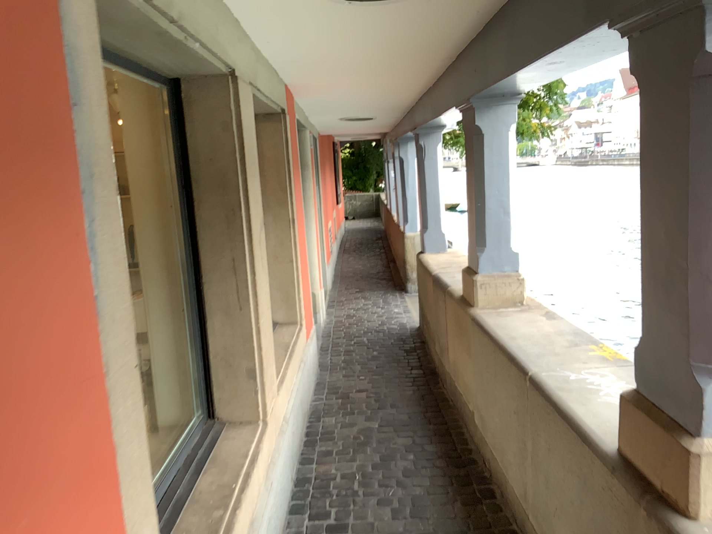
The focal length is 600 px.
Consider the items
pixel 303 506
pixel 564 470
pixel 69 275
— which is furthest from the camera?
pixel 303 506

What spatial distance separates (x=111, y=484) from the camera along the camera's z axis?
96cm

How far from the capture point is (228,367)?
242 cm

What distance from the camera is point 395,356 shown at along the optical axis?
190 inches

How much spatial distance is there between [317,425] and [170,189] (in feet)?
5.93

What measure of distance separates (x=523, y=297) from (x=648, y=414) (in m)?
1.82

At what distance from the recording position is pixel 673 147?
4.23ft

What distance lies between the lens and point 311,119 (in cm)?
489

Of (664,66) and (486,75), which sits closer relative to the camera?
(664,66)

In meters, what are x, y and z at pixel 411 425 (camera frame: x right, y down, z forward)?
(0.36, 0.92, 3.45)

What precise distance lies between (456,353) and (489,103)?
4.96ft

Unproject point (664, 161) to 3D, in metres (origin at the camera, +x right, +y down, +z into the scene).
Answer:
(0.70, -0.24, 1.32)

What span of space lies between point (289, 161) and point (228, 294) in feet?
5.55

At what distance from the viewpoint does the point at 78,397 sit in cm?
87

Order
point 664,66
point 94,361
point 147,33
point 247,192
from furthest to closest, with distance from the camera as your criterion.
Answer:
point 247,192
point 147,33
point 664,66
point 94,361

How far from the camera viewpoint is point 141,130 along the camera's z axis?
231 centimetres

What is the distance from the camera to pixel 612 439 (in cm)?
164

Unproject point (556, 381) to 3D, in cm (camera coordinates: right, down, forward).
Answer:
(72, 40, 209)

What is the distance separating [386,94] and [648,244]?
3.40 metres

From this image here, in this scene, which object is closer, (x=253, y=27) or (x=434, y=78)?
(x=253, y=27)

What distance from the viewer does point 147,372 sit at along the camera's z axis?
2.35 m

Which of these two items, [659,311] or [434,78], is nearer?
[659,311]

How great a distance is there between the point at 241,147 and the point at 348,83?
1.92 meters
